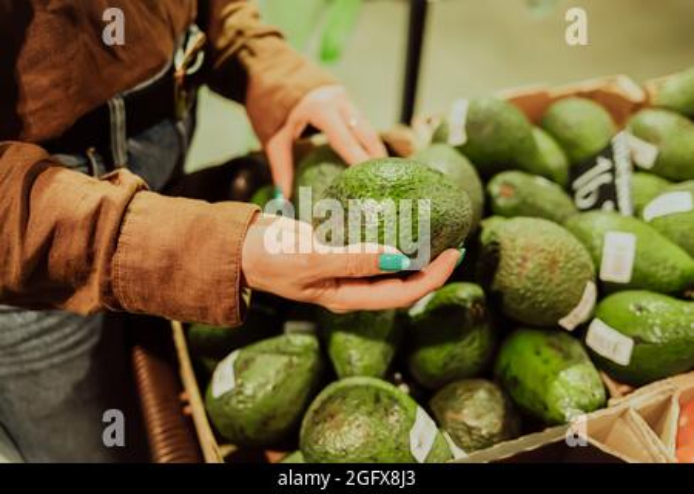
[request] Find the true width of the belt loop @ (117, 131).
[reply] About 0.012 meters.
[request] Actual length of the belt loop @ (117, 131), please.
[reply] About 0.055 meters.
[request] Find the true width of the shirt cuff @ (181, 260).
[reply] About 0.079 meters.
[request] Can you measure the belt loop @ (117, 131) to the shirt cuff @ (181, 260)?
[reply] About 0.176 meters.
